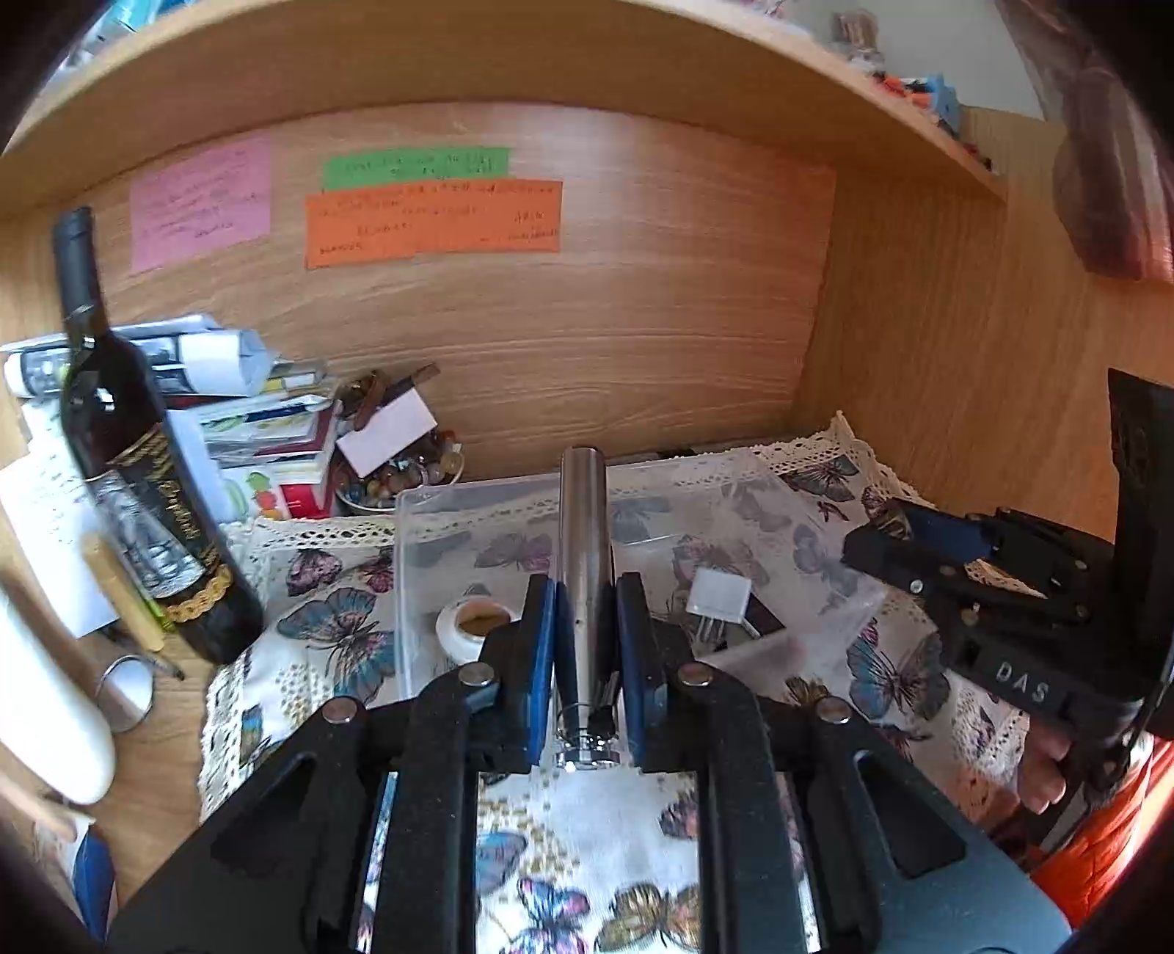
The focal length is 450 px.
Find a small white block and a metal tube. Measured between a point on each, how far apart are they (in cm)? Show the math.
Small white block: pixel (719, 594), depth ≈ 25.7 cm
Metal tube: pixel (585, 634), depth ≈ 10.8 cm
Gap in the image plane ≈ 8.6 cm
Depth gap = 25.7 - 10.8 = 14.9 cm
Straight-line distance = sqrt(gap in the image plane^2 + depth gap^2) = sqrt(8.6^2 + 14.9^2) = 17.2 cm
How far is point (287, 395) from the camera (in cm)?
24.7
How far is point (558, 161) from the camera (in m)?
0.30
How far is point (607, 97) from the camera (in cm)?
23.9
